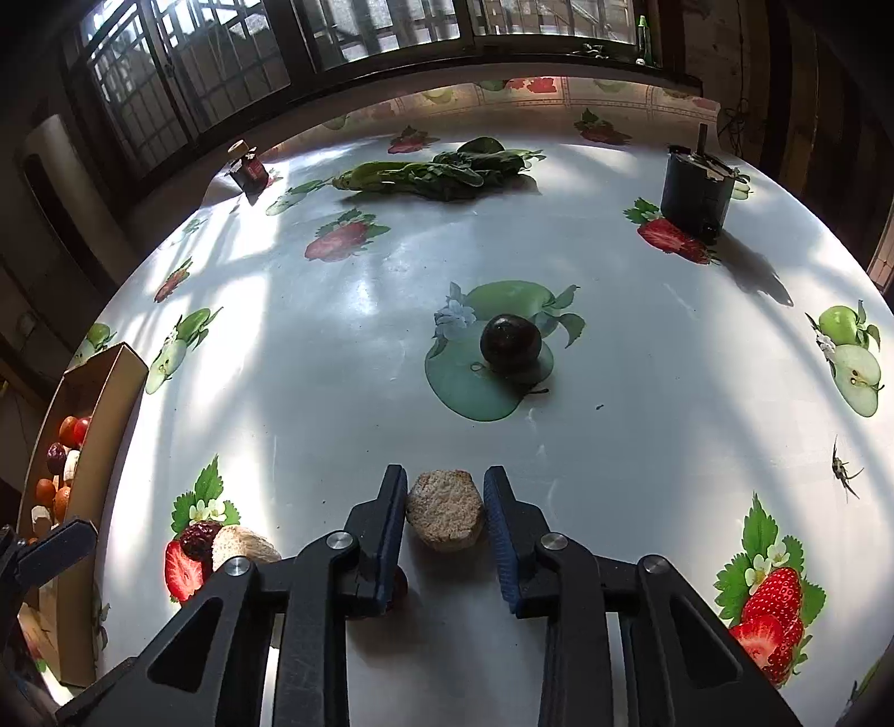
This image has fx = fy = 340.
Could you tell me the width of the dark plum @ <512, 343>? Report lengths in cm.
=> 2.7
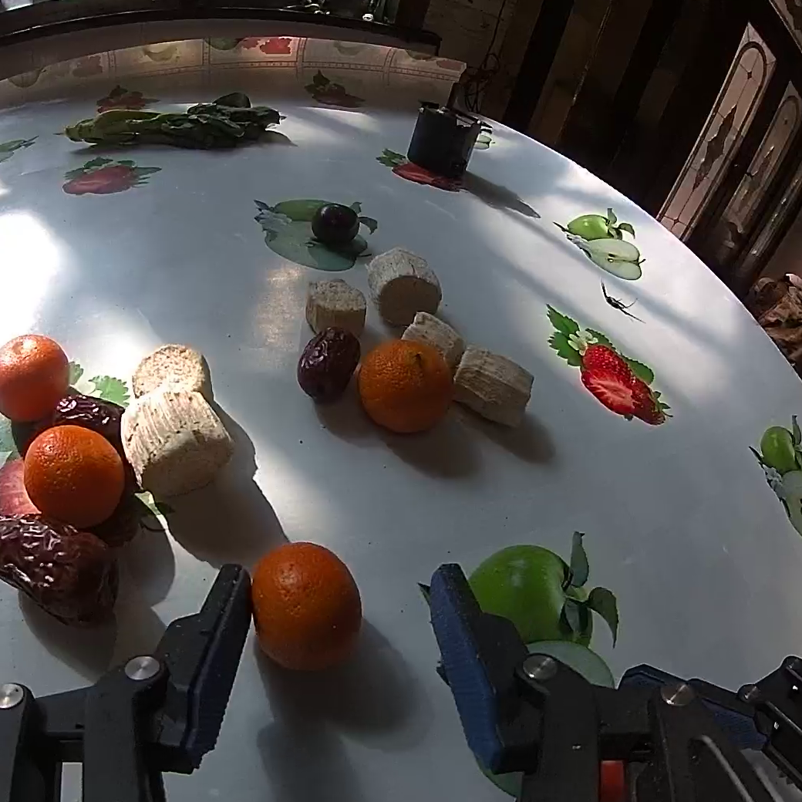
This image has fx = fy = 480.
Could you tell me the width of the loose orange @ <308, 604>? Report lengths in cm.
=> 2.6
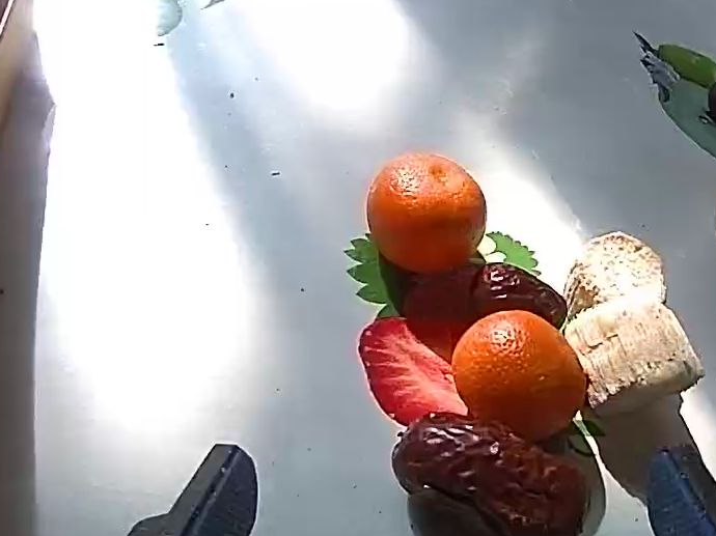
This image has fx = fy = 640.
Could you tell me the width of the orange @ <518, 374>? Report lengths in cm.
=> 2.8
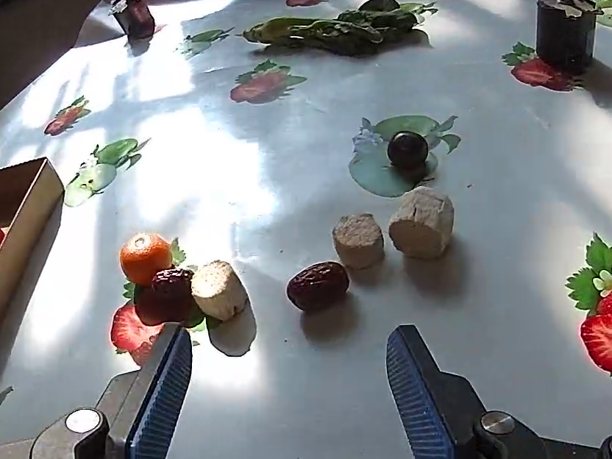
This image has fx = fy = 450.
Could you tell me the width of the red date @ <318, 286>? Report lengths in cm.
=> 2.3
